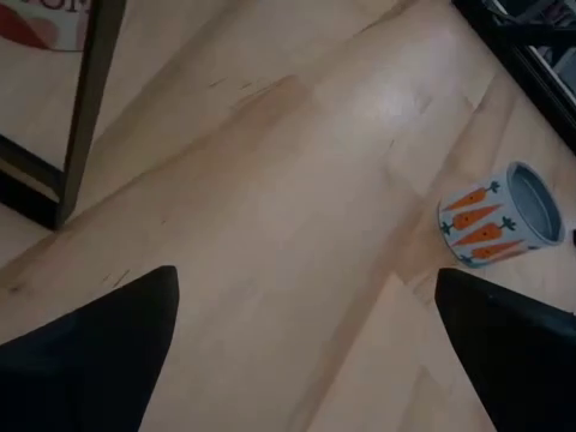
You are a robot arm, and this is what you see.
Estimate, in the real 3D scene, the distance from the point at x=312, y=317 to the point at x=19, y=341.

15.6 cm

Which is closest to the camera between the point at x=19, y=341 and the point at x=312, y=317?

The point at x=19, y=341

What's the as-the-crow-flies distance from the point at x=249, y=251 to the point at x=448, y=241?

17.1 cm

